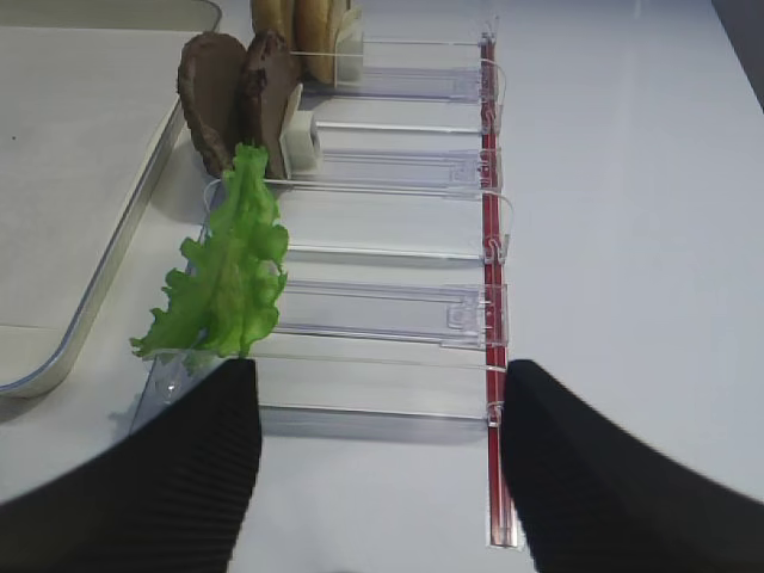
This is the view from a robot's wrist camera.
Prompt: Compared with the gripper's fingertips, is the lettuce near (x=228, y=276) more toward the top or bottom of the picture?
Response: top

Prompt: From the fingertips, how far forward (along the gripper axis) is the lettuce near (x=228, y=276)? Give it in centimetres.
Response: 12.1 cm

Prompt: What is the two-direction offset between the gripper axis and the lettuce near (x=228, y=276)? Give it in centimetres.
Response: left by 6.4 cm, down by 2.4 cm

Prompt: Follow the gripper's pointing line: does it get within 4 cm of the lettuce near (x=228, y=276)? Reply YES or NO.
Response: NO

